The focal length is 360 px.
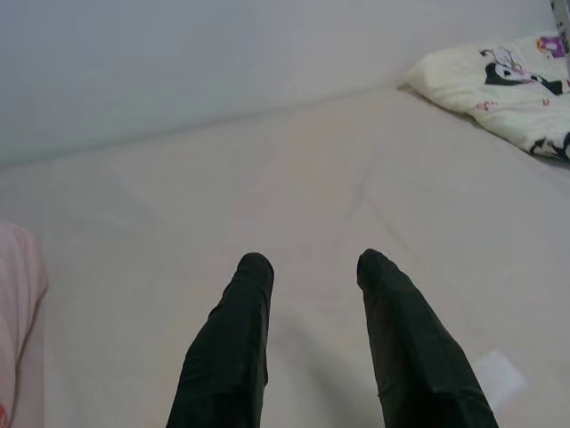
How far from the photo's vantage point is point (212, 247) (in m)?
0.561

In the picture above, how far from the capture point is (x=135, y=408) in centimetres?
39.3

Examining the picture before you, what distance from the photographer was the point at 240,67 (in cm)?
80.3

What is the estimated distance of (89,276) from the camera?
0.526 meters

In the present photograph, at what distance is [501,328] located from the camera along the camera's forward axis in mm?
449

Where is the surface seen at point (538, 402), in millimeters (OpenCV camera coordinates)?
(266, 205, 388)

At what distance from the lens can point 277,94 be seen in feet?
2.862

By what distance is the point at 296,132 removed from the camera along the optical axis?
32.19 inches

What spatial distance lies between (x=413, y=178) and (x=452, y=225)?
0.428ft

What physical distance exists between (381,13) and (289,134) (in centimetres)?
36.1

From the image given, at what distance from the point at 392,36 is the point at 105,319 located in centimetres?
86.4

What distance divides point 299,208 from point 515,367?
14.50 inches

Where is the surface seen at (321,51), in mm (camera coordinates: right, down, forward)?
(73, -371, 847)

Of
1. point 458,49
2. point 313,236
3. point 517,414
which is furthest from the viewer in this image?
point 458,49

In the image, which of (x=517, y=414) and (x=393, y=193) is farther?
(x=393, y=193)

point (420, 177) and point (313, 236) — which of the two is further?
point (420, 177)

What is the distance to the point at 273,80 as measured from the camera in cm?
84.8

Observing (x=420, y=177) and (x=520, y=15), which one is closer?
(x=420, y=177)

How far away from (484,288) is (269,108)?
2.014ft

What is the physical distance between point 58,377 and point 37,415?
0.039 meters

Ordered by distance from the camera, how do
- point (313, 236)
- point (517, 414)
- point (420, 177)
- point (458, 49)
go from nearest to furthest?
1. point (517, 414)
2. point (313, 236)
3. point (420, 177)
4. point (458, 49)

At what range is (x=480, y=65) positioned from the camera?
0.910 m

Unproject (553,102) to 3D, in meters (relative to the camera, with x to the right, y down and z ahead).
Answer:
(0.567, -0.233, 0.780)
